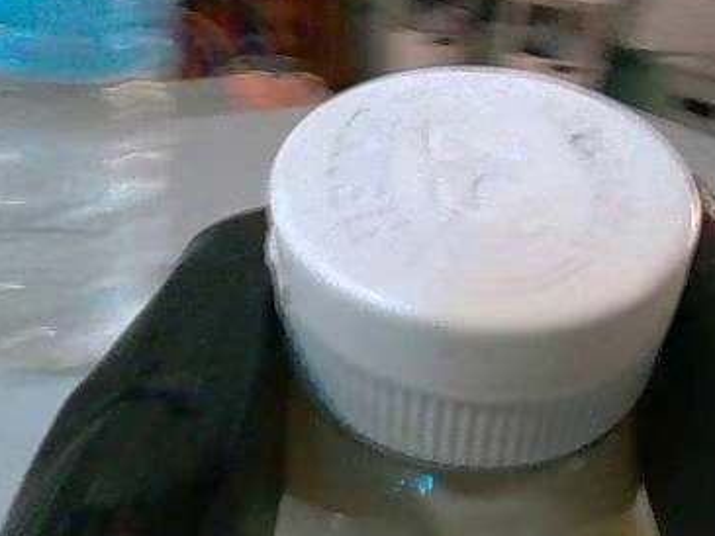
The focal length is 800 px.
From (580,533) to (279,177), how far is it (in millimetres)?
43

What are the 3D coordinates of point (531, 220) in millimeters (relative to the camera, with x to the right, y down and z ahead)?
(14, -4, 62)

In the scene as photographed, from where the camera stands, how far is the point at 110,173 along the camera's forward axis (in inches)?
8.34

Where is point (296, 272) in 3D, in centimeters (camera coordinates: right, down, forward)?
(-0.5, 0.0, 6.1)

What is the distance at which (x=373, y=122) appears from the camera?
2.87 inches

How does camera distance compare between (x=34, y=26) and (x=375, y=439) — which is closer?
(x=375, y=439)

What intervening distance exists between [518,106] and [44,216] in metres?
0.176

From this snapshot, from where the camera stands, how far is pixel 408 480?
0.227 feet

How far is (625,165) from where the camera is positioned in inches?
2.64

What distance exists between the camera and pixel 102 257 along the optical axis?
8.83 inches

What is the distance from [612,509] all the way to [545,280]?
0.099 ft

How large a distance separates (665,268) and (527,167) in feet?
0.050

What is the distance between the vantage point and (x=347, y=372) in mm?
62

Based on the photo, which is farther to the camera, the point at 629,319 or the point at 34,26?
the point at 34,26

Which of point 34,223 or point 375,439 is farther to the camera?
point 34,223

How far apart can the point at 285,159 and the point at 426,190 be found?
0.044 ft

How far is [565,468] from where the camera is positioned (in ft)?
0.230

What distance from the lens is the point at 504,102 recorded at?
75 millimetres

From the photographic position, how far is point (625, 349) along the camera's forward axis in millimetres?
59

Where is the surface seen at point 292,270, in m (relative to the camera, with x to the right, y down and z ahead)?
(-0.005, 0.000, 0.061)
